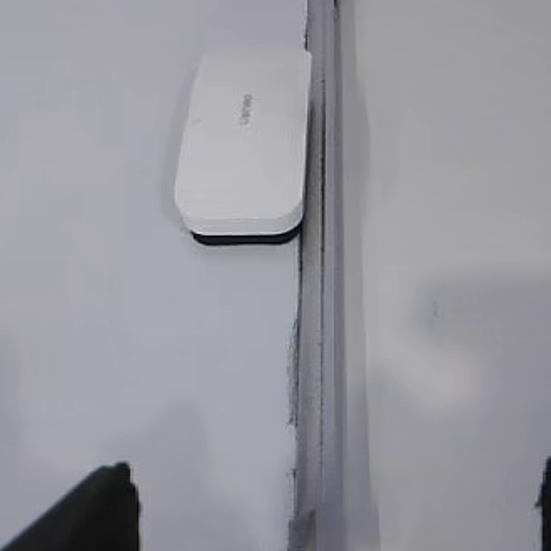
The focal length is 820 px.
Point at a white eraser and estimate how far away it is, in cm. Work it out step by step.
Pixel: (241, 179)
Edges: (183, 142), (306, 148)
Size in the image = √((306 − 183)² + (148 − 142)²) = 123 px
Real size ≈ 6.1 cm
Distance = focal length × real size ÷ size in the image = 820 × 6.1 ÷ 123 = 40.7 cm
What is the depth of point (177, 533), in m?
0.311
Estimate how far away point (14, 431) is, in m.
0.342
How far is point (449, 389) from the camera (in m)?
0.353
